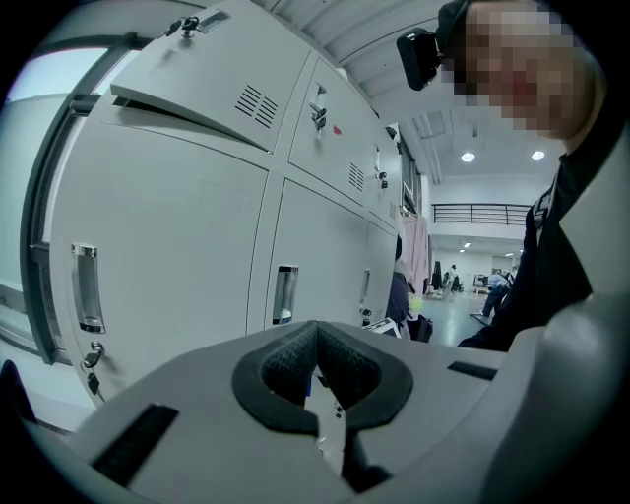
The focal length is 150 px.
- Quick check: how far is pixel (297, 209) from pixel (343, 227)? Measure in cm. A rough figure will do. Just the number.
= 14
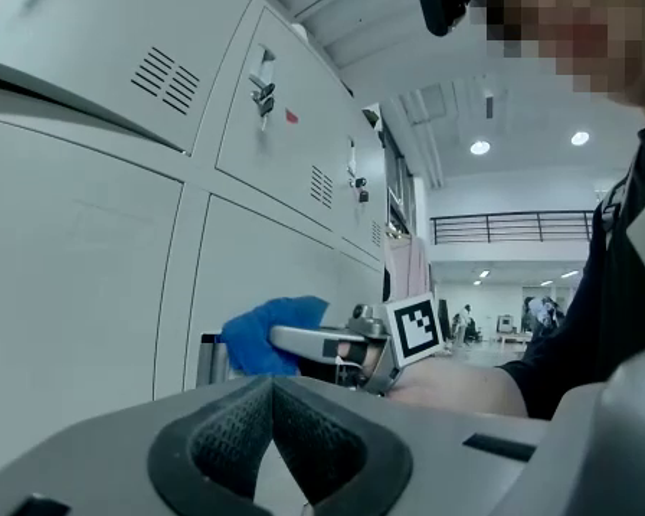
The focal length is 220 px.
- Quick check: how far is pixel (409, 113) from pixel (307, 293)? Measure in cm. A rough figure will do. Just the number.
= 512
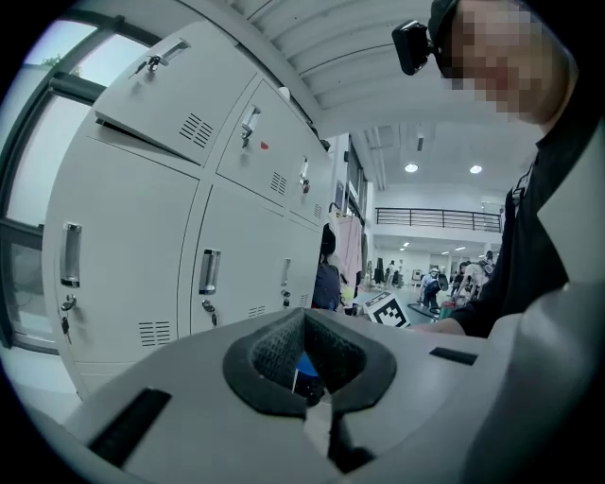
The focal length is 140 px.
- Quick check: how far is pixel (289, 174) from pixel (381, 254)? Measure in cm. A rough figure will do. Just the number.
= 648
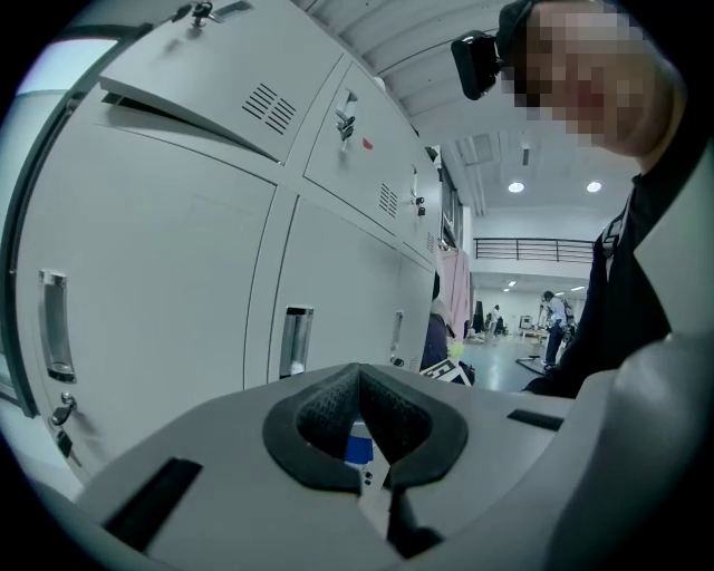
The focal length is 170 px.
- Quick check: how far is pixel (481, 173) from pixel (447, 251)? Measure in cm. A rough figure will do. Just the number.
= 454
